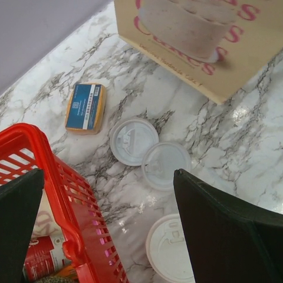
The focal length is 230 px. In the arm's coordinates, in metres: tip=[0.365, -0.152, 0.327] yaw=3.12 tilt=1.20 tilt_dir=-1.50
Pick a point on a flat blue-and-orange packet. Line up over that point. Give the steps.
Flat blue-and-orange packet: pixel (85, 107)
Spot straight below the gripper: (149, 203)
Offset right in the image ≈ -0.121 m
Offset up in the image ≈ 0.192 m
Image right, in the arm's axes = (cos(yaw), sin(yaw)) = (cos(3.12), sin(3.12)) = (-1.000, 0.022)
Image up, in the arm's axes = (-sin(yaw), cos(yaw)) = (-0.022, -1.000)
Move = offset right × image right + offset up × image up = -0.121 × (-1.000, 0.022) + 0.192 × (-0.022, -1.000) = (0.117, -0.195) m
New position = tip + move = (0.365, -0.152) + (0.117, -0.195) = (0.482, -0.347) m
Distance to move = √(0.117² + (-0.195)²) = 0.227 m
Lined up before the move (within 0.02 m)? 0.227 ≥ 0.02, so no
